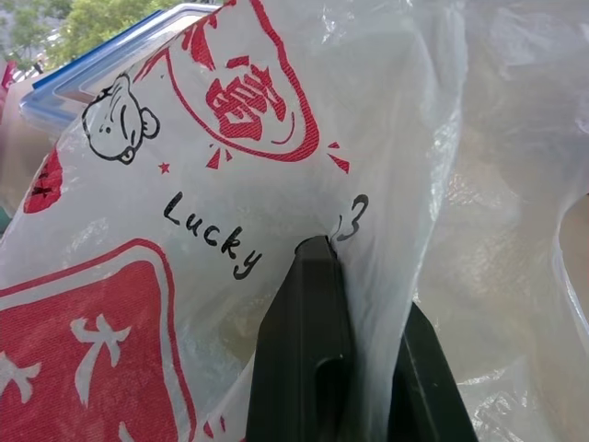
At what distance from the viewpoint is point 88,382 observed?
104mm

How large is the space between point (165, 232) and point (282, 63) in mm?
60

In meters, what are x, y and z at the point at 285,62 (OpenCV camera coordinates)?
(-0.003, -0.043, 0.097)

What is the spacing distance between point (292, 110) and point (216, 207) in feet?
0.114

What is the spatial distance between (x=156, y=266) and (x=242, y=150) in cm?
4.3

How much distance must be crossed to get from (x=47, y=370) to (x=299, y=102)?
0.107 m

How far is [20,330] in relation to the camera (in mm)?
109

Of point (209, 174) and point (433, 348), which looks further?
point (209, 174)

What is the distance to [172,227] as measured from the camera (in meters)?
0.109

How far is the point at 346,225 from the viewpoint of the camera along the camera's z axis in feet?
0.252

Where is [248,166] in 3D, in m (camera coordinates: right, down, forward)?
(-0.013, -0.016, 0.103)

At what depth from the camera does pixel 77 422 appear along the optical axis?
10.0 centimetres

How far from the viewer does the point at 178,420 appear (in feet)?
0.323

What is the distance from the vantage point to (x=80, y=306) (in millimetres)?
112

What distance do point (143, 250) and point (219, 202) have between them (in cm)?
3.0

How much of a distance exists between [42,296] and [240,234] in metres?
0.069

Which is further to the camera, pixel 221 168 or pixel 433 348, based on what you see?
pixel 221 168

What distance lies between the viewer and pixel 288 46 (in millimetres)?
97

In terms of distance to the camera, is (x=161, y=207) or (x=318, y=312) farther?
(x=161, y=207)

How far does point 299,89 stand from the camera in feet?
0.321

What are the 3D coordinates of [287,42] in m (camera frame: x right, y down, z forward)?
(-0.002, -0.048, 0.097)
